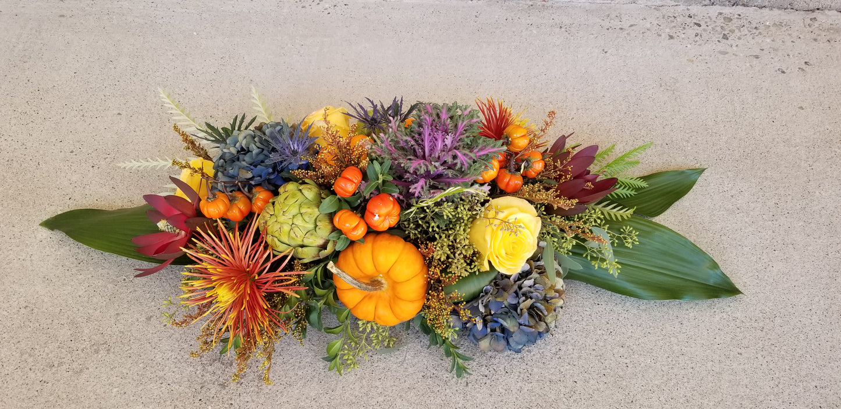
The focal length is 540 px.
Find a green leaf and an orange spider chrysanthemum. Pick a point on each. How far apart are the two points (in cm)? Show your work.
Green leaf: at (657, 266), depth ≈ 58.8 cm
Orange spider chrysanthemum: at (236, 284), depth ≈ 48.3 cm
Offset in the image plane ≈ 42.4 cm
Depth offset = 58.8 - 48.3 = 10.5 cm
Straight-line distance = sqrt(offset in the image plane^2 + depth offset^2) = sqrt(42.4^2 + 10.5^2) = 43.7 cm
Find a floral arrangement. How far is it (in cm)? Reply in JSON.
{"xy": [395, 227], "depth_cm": 52.8}
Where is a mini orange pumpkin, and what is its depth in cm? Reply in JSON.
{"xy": [381, 278], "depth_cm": 50.9}
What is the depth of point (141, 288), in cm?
61.3
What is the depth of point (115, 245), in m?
0.606
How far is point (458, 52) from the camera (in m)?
0.766
